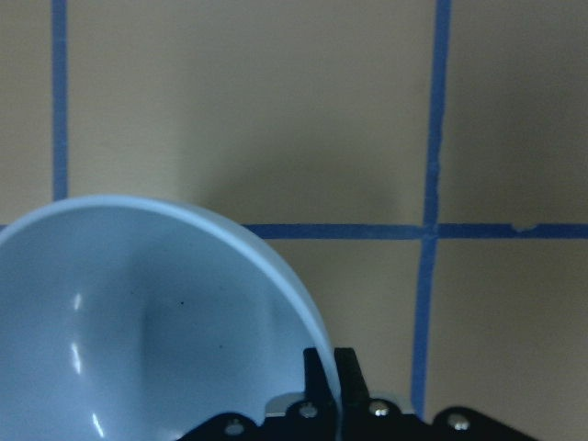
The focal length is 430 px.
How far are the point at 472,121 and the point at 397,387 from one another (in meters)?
0.18

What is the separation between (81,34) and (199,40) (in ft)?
0.24

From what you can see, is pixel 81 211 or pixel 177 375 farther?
pixel 177 375

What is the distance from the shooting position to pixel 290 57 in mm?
268

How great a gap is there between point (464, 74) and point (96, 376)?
0.26 metres

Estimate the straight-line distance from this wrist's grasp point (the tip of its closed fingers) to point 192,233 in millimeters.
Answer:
82

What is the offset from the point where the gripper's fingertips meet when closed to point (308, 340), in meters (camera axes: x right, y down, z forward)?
(-0.007, -0.008, 0.019)

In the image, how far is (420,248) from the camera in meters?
0.28

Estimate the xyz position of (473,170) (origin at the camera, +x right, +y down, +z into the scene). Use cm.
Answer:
(11.4, -3.3, 27.3)

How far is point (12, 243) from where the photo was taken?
146mm

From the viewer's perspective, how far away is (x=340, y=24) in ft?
0.87

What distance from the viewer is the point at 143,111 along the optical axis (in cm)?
27.0

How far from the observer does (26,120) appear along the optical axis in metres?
0.27

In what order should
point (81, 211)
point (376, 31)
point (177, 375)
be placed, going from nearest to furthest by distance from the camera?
point (81, 211), point (177, 375), point (376, 31)

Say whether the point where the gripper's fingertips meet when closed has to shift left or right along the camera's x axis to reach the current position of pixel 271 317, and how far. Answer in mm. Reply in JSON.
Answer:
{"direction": "left", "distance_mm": 24}

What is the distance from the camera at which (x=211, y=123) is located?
0.888 feet

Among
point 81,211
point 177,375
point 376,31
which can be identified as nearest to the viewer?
point 81,211

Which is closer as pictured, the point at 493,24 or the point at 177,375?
the point at 177,375

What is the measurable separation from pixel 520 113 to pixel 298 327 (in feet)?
0.66

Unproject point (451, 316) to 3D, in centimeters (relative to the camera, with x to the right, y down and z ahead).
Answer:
(10.3, 6.2, 28.2)

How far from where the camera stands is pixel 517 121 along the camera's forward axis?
272 millimetres

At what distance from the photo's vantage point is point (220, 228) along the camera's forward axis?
0.18 metres

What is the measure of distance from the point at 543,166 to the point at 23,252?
288mm

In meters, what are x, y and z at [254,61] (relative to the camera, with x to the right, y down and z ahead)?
(-0.026, -0.101, 0.268)

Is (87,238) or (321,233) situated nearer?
(87,238)

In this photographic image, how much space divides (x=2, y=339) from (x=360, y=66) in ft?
0.77

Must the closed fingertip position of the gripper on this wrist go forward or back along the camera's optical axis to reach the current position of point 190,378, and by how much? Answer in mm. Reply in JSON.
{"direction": "forward", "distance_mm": 35}
